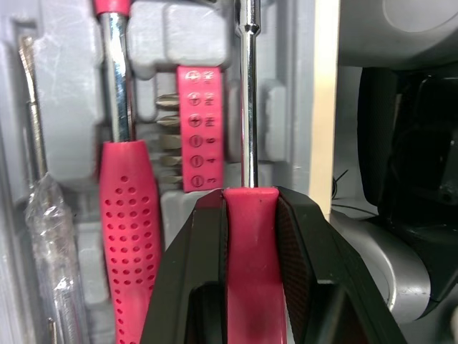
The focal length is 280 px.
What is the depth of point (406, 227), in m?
0.237
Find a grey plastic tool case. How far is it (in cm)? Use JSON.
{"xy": [170, 34], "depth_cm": 10.3}
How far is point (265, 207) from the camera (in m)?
0.085
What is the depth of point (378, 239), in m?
0.248
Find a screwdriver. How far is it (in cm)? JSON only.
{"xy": [129, 201], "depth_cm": 11.0}
